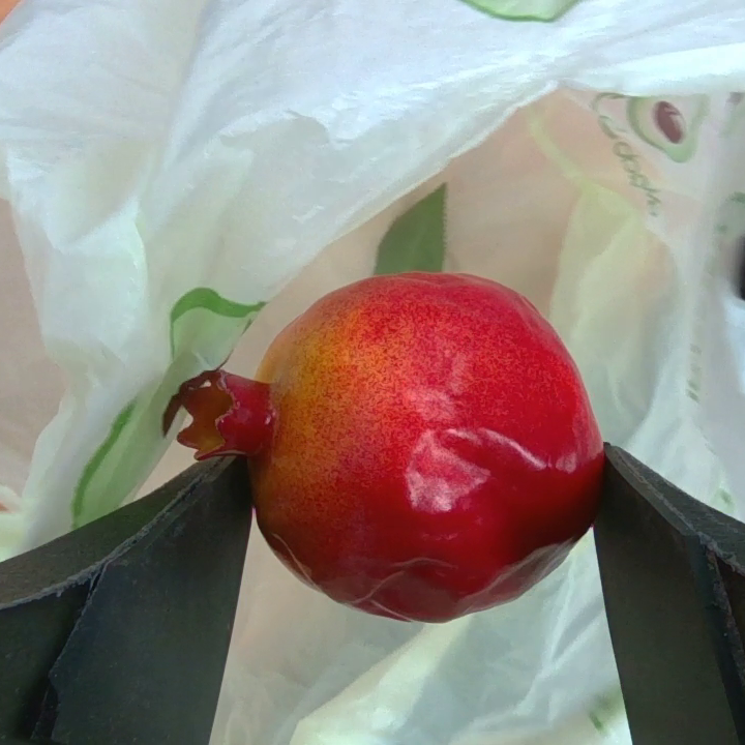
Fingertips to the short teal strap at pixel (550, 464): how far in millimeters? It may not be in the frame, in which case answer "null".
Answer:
null
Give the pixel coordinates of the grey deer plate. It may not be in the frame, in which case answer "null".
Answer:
null
Is there a pomegranate in this image?
Answer:
yes
